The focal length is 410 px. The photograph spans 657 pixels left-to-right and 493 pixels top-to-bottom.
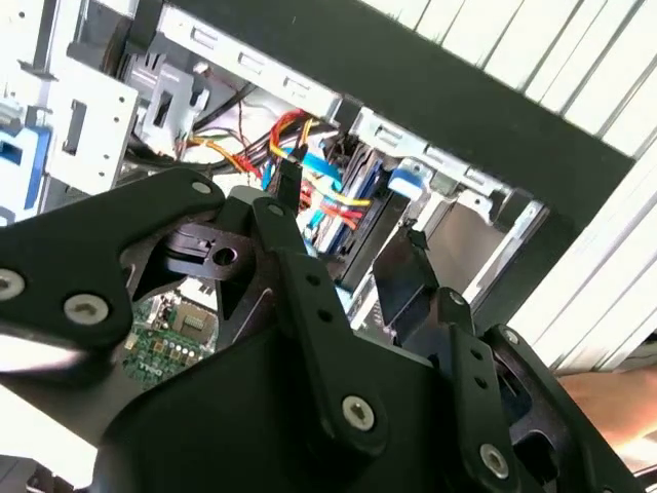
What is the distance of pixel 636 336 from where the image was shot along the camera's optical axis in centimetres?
41.2

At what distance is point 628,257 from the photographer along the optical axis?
0.380 metres

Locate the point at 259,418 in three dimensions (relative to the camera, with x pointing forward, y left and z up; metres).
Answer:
(0.063, 0.011, -0.027)

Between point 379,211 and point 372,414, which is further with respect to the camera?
point 379,211

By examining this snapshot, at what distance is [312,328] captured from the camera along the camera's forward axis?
0.246ft

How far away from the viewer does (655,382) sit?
40.8 centimetres

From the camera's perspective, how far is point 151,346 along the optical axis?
430 millimetres

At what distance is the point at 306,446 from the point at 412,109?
152 mm

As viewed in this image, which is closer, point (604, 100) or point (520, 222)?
point (520, 222)

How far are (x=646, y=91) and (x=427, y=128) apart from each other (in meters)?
0.272

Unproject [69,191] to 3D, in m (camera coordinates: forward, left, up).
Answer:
(0.242, 0.155, 0.032)

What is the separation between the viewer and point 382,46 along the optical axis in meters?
0.168

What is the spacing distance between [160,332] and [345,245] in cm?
28.3

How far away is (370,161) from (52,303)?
18.7 centimetres

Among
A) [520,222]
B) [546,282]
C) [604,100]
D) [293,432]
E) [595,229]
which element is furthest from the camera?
[546,282]

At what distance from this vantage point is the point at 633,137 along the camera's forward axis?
0.340 metres

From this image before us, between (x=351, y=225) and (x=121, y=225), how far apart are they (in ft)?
0.475

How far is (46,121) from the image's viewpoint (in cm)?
20.0

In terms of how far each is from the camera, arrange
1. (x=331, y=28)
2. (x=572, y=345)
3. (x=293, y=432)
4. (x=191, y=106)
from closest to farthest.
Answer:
1. (x=293, y=432)
2. (x=331, y=28)
3. (x=191, y=106)
4. (x=572, y=345)

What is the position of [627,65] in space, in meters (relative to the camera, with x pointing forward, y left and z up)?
(0.321, -0.240, 0.143)

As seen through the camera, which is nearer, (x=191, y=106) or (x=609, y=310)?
(x=191, y=106)

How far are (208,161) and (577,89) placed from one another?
0.306 metres

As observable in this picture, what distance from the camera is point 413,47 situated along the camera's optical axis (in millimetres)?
168
